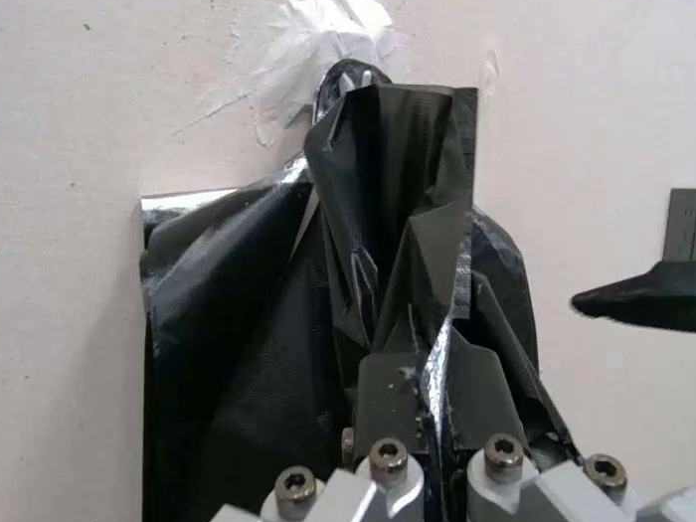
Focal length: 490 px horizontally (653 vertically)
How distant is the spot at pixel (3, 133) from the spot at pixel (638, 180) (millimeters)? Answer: approximately 576 millimeters
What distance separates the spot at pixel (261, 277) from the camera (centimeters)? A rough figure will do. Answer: approximately 30 centimeters
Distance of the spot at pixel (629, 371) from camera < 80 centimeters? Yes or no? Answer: yes
